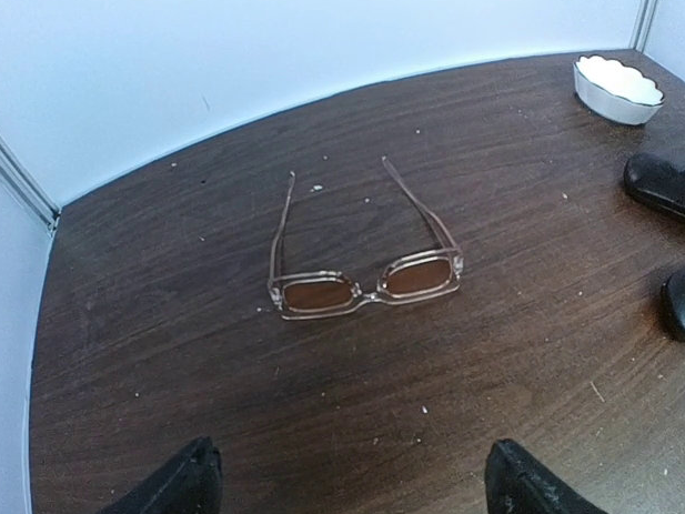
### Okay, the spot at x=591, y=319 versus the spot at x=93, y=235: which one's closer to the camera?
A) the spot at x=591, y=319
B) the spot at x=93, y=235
A) the spot at x=591, y=319

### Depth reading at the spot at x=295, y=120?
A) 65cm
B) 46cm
B) 46cm

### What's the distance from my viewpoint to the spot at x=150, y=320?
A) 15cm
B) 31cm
B) 31cm

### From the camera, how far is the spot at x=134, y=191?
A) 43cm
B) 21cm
A) 43cm

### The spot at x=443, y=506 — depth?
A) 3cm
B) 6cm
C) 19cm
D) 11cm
C) 19cm

